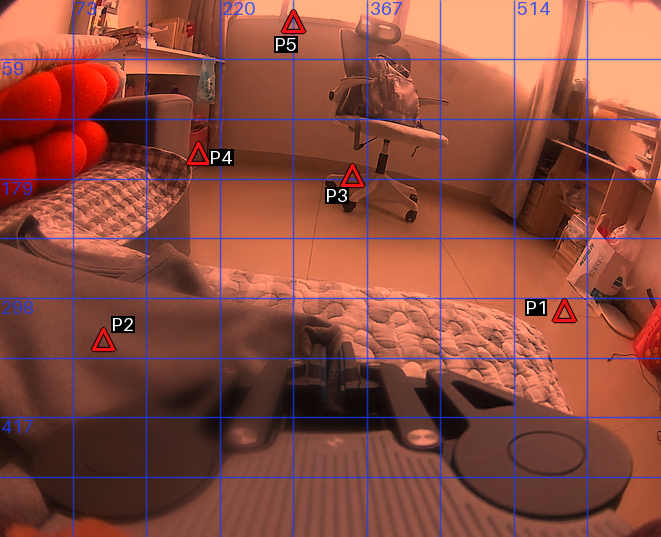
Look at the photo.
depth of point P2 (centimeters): 12
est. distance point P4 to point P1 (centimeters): 222
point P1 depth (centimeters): 108
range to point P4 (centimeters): 174
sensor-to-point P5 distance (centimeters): 150
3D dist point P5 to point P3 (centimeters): 117
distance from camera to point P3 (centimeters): 169
